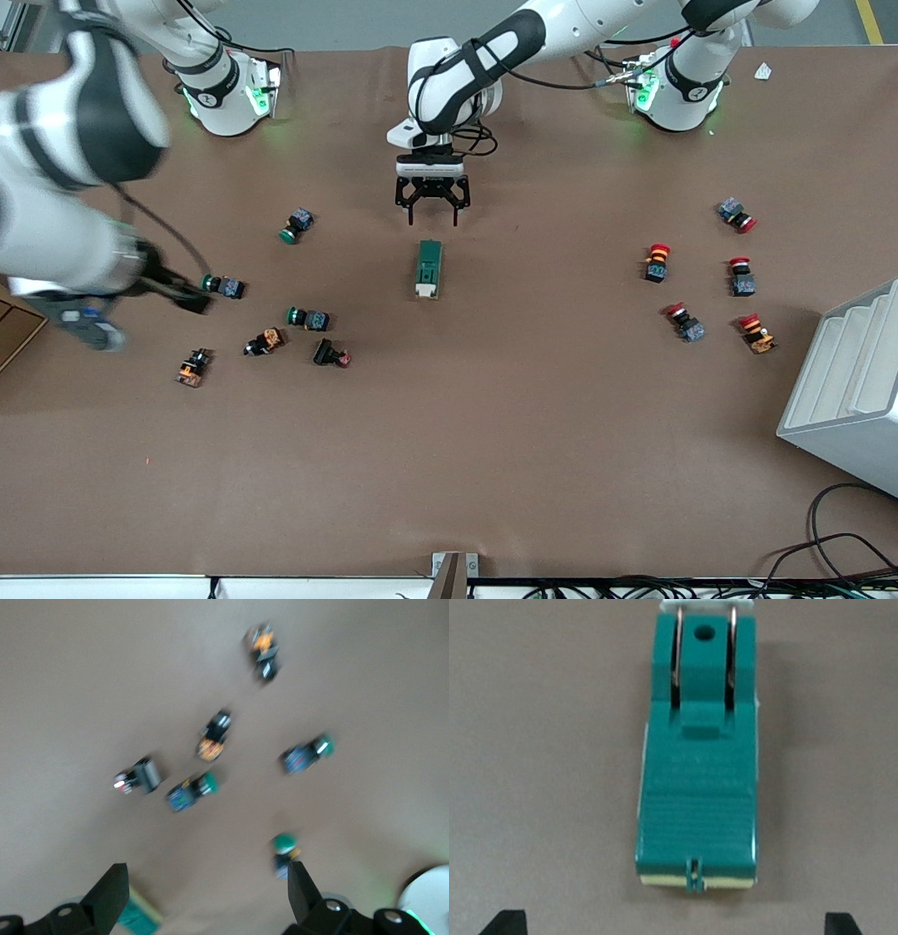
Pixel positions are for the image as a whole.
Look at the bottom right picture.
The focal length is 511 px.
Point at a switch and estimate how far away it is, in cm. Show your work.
Pixel: (700, 757)
Edges: (646, 722), (758, 722)
Apparent size = 758 - 646 = 112 px
Physical size: about 4.4 cm
Distance = focal length * physical size / apparent size = 511 * 4.4 / 112 = 20.1 cm
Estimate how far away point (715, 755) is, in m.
0.20
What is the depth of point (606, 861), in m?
0.21
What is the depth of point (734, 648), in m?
0.21
